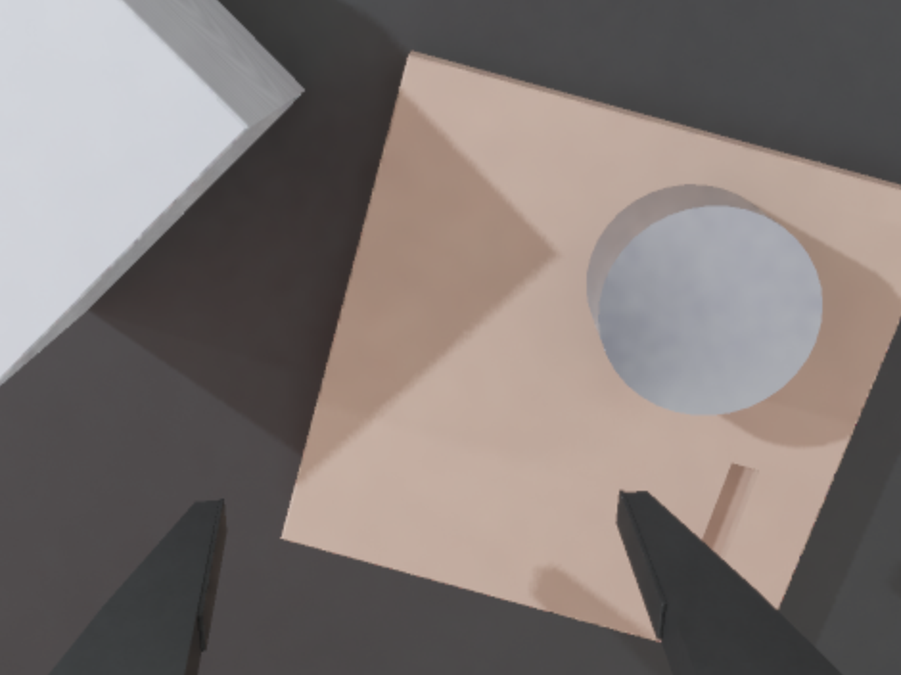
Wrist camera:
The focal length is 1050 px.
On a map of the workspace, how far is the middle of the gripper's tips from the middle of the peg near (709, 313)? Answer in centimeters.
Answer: 6.4 cm
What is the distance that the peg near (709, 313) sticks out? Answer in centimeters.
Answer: 2.3 cm
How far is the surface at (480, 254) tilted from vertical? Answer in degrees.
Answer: 90°
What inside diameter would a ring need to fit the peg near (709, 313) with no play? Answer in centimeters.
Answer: 4.5 cm
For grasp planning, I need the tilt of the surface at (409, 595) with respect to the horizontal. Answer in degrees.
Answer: 0°
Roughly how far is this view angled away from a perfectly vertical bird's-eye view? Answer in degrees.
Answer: 19°
